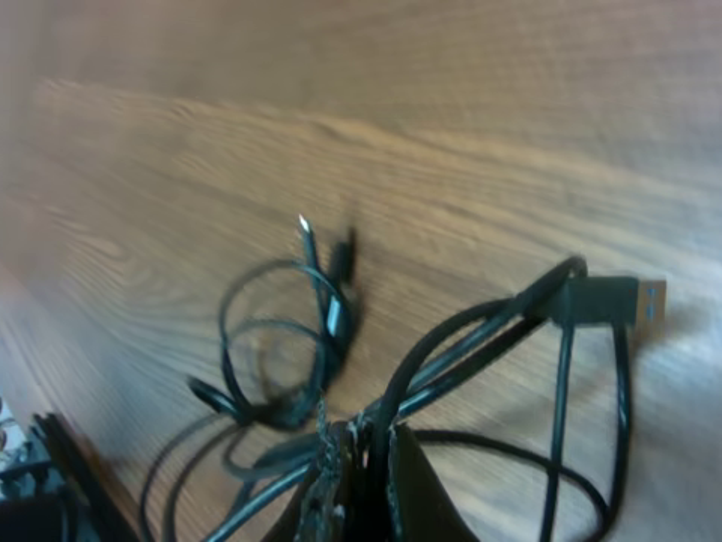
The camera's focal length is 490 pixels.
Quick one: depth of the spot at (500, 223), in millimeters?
243 mm
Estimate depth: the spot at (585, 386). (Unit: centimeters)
20.7 cm
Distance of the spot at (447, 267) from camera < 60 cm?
yes
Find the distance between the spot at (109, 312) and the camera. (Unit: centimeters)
50.2 cm
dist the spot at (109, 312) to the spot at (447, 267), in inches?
15.3 in
